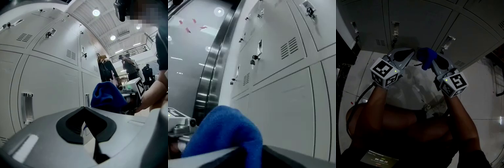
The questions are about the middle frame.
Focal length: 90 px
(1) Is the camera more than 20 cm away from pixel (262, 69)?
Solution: yes
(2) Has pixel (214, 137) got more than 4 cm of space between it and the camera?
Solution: yes
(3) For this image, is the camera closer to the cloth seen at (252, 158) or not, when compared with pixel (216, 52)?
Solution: yes
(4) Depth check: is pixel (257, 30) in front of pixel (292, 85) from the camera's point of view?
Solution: no
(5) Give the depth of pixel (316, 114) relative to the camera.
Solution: 14.9 cm
